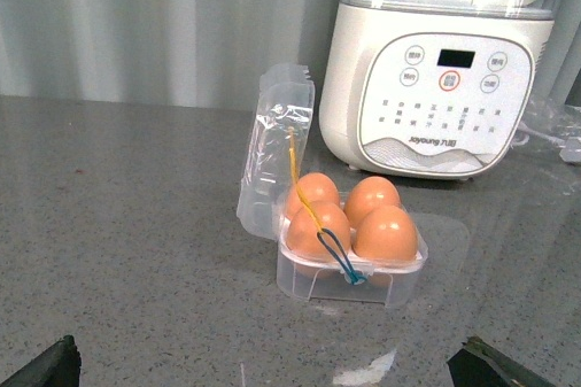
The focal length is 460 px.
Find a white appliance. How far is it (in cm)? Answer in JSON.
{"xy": [435, 54], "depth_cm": 41.3}
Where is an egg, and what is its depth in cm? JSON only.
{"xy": [374, 192], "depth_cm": 33.4}
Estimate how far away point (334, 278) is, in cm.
30.2
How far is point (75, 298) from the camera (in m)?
0.30
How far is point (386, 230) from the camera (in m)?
0.29
